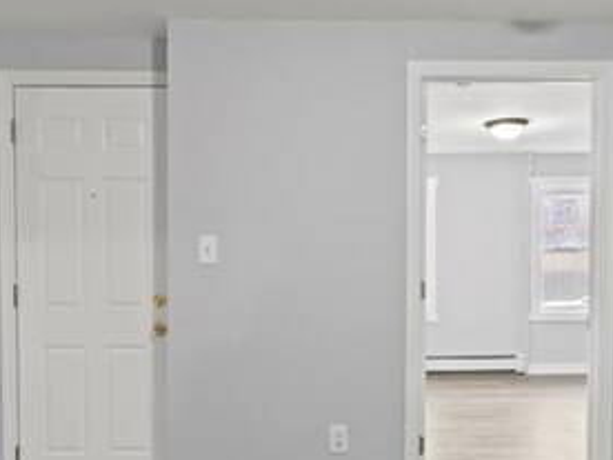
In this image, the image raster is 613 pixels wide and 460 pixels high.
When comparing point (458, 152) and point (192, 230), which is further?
point (458, 152)

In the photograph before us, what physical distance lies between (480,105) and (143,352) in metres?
3.45

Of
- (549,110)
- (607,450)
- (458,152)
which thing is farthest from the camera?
(458,152)

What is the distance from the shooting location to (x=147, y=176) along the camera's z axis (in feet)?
13.2

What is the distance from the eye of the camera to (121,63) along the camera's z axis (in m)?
4.07

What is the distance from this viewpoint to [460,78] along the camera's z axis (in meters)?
3.81

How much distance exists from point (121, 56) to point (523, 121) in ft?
12.6

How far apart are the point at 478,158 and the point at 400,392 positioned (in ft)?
18.1

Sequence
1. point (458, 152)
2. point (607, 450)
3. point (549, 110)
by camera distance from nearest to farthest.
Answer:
point (607, 450), point (549, 110), point (458, 152)

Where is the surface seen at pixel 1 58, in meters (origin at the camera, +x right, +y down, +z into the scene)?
(-1.42, -0.79, 4.03)

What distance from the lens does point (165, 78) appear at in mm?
4069

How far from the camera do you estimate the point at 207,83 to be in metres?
3.76

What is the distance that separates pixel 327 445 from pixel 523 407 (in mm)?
3458

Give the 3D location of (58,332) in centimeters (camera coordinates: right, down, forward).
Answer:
(-118, 49, 401)

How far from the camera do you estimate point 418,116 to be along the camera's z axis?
3.78 metres

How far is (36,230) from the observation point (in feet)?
13.2

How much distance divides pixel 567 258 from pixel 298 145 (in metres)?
5.77

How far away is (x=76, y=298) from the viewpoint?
402cm

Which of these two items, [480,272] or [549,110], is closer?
[549,110]

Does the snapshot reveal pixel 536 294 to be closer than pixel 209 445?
No

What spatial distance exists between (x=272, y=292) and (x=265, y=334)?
0.19 m

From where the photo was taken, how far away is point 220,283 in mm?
3711

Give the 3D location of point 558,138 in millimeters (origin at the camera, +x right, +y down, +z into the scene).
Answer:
(2379, -845, 8042)
